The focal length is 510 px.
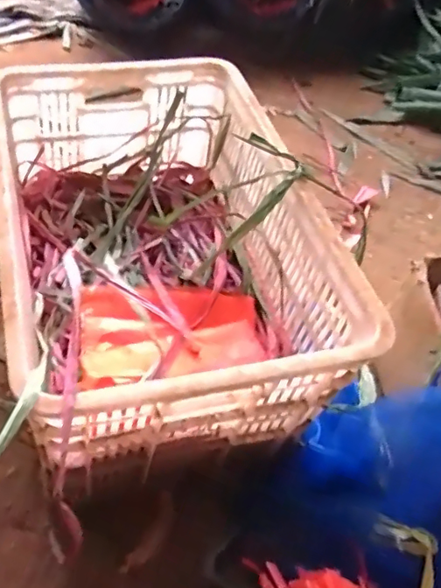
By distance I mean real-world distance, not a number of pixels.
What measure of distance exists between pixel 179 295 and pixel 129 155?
11.08 inches

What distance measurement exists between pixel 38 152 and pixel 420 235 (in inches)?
29.30

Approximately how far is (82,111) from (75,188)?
0.406 ft

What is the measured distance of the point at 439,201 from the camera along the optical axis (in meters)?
1.148

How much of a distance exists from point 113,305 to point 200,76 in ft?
1.186

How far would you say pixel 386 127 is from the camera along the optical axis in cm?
125.0

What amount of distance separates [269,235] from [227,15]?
859 mm

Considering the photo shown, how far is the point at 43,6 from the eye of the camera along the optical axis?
132.4 cm

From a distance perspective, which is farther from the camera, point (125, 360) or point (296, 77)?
point (296, 77)

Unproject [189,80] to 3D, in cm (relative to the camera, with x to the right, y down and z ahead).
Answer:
(-5.0, -31.3, 75.6)

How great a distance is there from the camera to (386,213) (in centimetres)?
108.8

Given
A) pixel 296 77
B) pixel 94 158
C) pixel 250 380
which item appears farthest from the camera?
pixel 296 77

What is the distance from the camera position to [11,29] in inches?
48.44

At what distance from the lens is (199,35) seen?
137.1 centimetres

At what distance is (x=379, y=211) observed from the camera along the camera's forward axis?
1.091 m

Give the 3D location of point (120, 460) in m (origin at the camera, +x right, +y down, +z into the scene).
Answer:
(-0.114, 0.186, 0.566)

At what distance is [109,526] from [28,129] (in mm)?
562

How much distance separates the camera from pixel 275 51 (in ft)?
4.238

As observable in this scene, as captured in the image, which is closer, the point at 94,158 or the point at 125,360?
the point at 125,360

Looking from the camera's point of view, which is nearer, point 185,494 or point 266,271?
point 185,494

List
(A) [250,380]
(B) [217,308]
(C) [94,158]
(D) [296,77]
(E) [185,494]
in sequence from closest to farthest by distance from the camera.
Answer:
(A) [250,380] → (E) [185,494] → (B) [217,308] → (C) [94,158] → (D) [296,77]

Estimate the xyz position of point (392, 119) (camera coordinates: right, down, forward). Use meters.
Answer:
(0.386, -0.406, 1.276)

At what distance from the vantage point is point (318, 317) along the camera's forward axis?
62.5 centimetres
